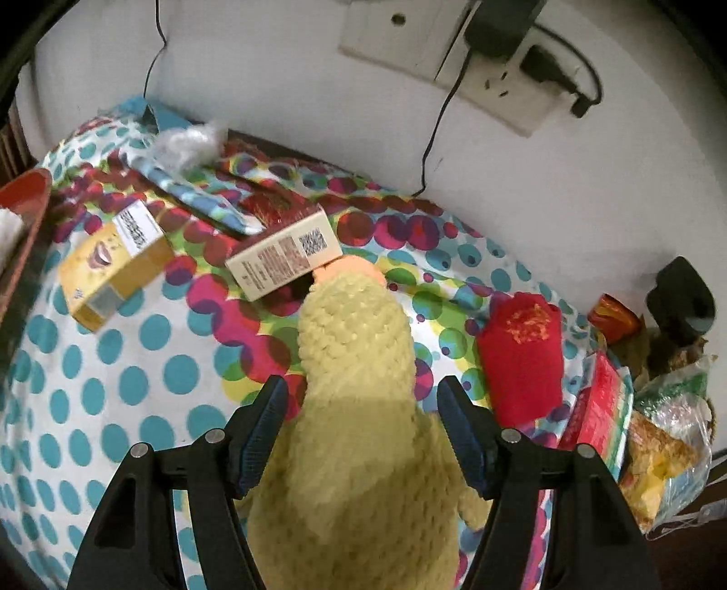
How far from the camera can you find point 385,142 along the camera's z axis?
22.1cm

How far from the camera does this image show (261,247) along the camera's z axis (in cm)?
14.0

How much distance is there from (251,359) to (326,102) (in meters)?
0.226

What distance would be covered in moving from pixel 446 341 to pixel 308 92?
250 millimetres

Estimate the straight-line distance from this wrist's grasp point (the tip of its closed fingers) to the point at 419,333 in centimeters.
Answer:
7.4

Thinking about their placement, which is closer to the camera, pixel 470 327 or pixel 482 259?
pixel 470 327

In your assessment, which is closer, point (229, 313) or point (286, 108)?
point (229, 313)

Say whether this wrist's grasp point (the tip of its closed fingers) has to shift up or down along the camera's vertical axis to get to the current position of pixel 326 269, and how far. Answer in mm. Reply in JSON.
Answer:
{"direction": "up", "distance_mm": 58}

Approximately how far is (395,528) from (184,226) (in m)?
0.230

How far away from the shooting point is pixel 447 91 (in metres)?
0.161

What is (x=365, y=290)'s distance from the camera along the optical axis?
0.427 ft

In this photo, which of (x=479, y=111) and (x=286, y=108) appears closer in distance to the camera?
(x=479, y=111)

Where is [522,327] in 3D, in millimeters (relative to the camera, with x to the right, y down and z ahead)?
(104, 13, 162)

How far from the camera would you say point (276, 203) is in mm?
190

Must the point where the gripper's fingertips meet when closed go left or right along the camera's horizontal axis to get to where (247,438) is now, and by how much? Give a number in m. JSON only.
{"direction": "left", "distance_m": 0.035}

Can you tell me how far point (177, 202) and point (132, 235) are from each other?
0.069 meters

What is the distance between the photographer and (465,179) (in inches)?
8.66

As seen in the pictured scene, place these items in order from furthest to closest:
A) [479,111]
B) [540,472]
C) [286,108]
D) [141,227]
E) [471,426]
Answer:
[286,108]
[479,111]
[141,227]
[471,426]
[540,472]

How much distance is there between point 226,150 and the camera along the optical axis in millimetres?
213

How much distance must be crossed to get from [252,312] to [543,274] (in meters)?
0.282

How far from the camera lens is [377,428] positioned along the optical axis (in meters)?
0.093

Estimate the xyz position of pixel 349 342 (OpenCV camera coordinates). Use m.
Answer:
(-0.006, 0.014, 0.114)

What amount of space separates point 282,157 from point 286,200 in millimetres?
81

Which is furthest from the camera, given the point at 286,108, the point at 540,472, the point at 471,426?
the point at 286,108

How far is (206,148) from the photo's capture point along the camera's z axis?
0.183 meters

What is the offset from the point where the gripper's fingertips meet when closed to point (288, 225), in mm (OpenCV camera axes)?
(-42, -81, 14)

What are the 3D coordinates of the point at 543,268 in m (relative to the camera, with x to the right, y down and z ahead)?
(0.192, -0.042, 0.251)
